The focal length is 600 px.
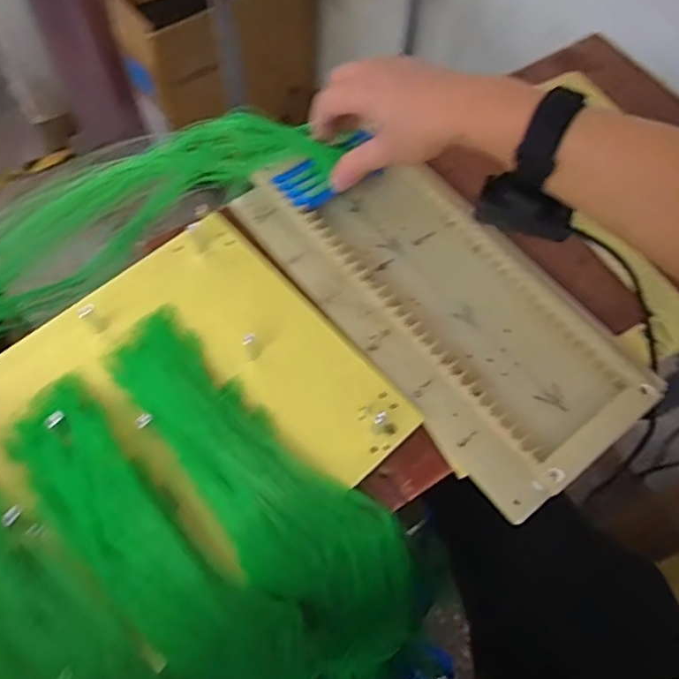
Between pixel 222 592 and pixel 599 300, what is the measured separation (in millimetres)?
388

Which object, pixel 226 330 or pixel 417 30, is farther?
pixel 417 30

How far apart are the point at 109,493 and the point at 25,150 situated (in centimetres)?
164.8

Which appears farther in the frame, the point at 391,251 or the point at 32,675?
the point at 391,251

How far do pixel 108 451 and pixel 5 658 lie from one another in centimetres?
11.9

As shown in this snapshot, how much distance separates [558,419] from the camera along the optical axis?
1.447 ft

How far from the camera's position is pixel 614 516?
1.03 metres

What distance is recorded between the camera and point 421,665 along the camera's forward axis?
0.62 metres

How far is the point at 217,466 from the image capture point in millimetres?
376

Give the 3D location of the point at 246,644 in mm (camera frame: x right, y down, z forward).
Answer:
(-57, 187, 368)

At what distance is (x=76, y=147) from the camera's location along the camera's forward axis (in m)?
1.39

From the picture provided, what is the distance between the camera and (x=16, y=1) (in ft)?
3.81

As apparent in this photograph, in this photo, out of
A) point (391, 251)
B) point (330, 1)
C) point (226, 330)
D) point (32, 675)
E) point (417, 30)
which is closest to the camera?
point (32, 675)

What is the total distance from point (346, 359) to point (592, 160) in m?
0.21

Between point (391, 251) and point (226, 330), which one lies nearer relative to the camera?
point (226, 330)

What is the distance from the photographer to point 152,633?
34.9 centimetres

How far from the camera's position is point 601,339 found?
1.454 feet

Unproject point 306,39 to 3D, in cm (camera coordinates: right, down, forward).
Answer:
(-6.9, -63.3, 125.1)

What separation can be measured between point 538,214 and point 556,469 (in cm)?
17.8

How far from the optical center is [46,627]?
33.5cm

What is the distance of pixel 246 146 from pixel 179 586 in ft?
1.10

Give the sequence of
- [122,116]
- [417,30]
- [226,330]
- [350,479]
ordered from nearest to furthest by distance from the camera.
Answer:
1. [350,479]
2. [226,330]
3. [417,30]
4. [122,116]

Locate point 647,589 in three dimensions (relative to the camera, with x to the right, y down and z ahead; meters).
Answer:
(0.294, 0.238, 0.574)
